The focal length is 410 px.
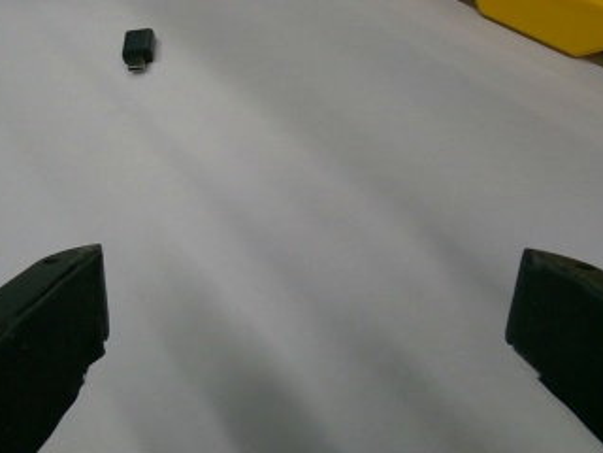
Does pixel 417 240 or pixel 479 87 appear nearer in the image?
pixel 417 240

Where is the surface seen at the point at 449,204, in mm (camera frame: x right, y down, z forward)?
(55, -8, 160)

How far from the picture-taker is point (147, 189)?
0.160 metres

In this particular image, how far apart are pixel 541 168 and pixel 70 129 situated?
0.658 feet

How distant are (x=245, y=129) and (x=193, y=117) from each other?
2.5 centimetres

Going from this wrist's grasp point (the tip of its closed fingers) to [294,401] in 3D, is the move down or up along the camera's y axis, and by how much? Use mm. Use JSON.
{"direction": "down", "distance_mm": 43}

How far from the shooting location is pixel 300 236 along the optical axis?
15.1 centimetres

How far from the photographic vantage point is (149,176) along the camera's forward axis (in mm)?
164

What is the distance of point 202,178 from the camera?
0.164 meters

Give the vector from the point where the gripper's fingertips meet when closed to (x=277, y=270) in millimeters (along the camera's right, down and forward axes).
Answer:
(-7, 7, 31)

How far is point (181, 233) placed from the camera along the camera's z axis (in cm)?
15.0

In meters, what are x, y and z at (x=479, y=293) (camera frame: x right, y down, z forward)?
(0.059, 0.022, 0.142)

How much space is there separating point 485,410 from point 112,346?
4.57 inches

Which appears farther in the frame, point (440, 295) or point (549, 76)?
point (549, 76)

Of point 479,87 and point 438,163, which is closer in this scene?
point 438,163

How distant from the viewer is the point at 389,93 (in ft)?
0.622

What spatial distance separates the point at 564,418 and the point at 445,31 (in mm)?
176

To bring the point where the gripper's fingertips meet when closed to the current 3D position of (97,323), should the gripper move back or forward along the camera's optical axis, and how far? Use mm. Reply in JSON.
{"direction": "back", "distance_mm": 34}

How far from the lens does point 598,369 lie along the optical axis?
0.247ft

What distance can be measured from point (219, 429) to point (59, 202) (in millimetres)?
109

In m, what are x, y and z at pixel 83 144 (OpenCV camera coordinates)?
(-0.096, -0.036, 0.173)

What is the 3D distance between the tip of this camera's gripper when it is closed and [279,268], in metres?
0.032

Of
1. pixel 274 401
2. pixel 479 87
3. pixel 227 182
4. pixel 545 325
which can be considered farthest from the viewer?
pixel 479 87

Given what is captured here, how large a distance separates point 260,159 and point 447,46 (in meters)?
0.113

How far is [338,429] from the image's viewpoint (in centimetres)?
11.9

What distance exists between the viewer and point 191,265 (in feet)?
0.471

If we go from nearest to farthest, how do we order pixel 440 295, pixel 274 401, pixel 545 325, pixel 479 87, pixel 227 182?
pixel 545 325, pixel 274 401, pixel 440 295, pixel 227 182, pixel 479 87
